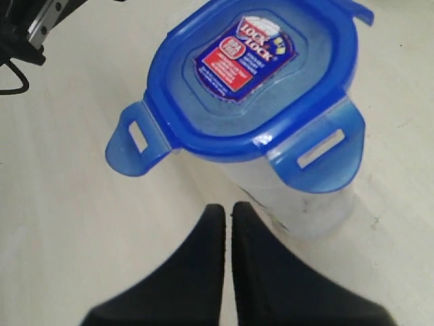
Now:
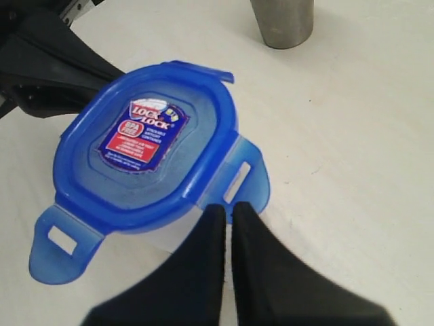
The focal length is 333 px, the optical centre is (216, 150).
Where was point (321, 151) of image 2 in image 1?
[411, 103]
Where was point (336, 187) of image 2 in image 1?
[427, 143]
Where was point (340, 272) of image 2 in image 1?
[424, 234]
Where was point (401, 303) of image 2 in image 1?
out of view
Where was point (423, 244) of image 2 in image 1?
out of view
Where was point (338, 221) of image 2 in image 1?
[426, 181]
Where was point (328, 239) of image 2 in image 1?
[413, 198]
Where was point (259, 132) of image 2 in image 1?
hidden
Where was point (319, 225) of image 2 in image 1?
[403, 183]
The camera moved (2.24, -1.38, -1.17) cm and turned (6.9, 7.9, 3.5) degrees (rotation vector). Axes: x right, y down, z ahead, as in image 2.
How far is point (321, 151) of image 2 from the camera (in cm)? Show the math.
In image 1: (411, 103)
Lens distortion: small
Corrected for the turn = (411, 103) rotated by (-6.9, -7.9, -3.5) degrees = (350, 136)
Disparity in x = 350 - 321 = 29 px
Pixels from centre = 350 - 216 = 134 px
Depth = (focal length × move right - pixels from centre × move ahead) / disparity = (333 × 2.24 - 134 × (-1.17)) / 29 = (745.92 - (-156.78)) / 29 = 902.7 / 29 = 31.1 cm
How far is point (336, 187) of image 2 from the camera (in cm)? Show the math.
In image 1: (427, 143)
Lens distortion: small
Corrected for the turn = (427, 143) rotated by (-6.9, -7.9, -3.5) degrees = (368, 172)
Disparity in x = 368 - 336 = 32 px
Pixels from centre = 368 - 216 = 152 px
Depth = (focal length × move right - pixels from centre × move ahead) / disparity = (333 × 2.24 - 152 × (-1.17)) / 32 = (745.92 - (-177.84)) / 32 = 923.76 / 32 = 28.9 cm
